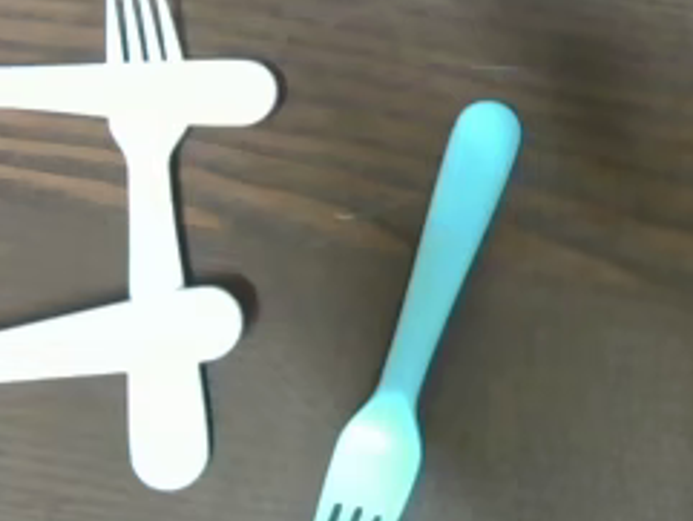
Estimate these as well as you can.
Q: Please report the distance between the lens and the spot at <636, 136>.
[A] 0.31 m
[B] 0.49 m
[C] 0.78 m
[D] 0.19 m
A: A
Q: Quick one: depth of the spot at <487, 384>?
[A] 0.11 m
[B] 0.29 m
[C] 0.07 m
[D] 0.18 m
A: B
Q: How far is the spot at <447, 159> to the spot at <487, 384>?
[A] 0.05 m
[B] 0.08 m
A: B
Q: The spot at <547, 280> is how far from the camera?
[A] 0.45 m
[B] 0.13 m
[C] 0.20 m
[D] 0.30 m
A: D
